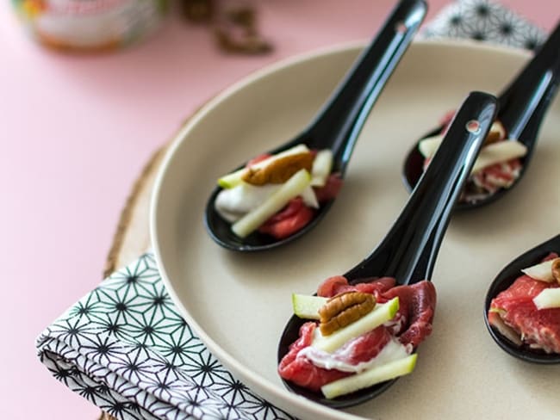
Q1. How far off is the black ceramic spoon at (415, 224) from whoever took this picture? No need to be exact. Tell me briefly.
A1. 41 cm or so.

